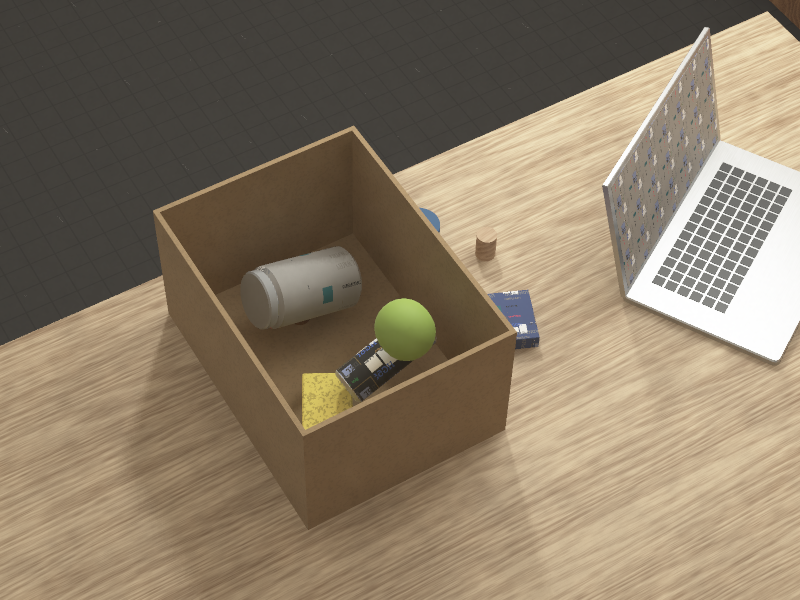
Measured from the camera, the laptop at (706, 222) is 245 centimeters away.
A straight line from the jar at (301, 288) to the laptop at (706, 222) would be 62 centimeters long.
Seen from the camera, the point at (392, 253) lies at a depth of 232 centimeters.
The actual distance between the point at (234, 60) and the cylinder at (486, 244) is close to 167 centimeters.
